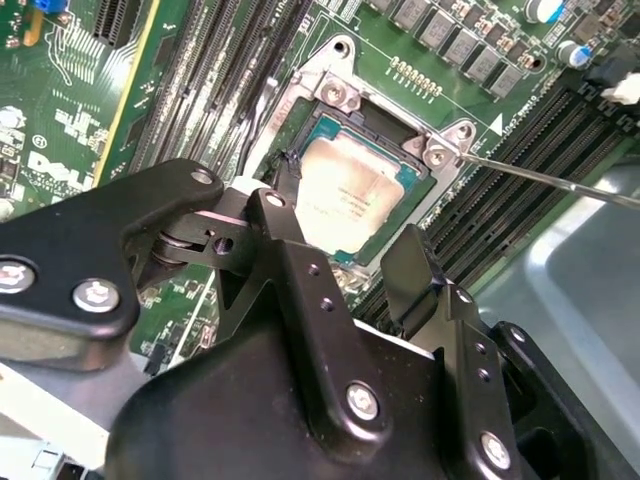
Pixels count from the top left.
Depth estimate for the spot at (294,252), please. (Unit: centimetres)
~9.1 cm.
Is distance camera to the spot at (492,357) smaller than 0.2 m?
Yes.
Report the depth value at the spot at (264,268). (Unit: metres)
~0.096 m.
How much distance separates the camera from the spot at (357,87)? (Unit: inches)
~5.5 in.
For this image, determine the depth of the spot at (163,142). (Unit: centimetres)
~15.0 cm.
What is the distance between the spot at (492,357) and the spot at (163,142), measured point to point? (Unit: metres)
~0.132 m.
